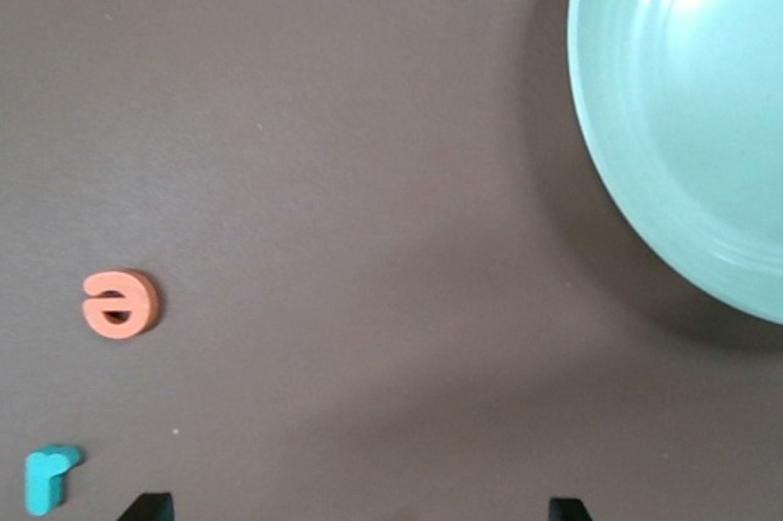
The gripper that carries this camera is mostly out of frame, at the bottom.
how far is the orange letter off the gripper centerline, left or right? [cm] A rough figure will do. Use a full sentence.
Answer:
Lining my fingers up with the orange letter takes a sideways move of 9 centimetres to the left.
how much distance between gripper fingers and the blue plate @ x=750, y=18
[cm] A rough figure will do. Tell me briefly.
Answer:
The blue plate @ x=750, y=18 lies roughly 21 centimetres from the fingertips.
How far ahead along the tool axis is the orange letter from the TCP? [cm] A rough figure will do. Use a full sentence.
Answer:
The fingertips would come level with the orange letter after a forward move of 8 centimetres.
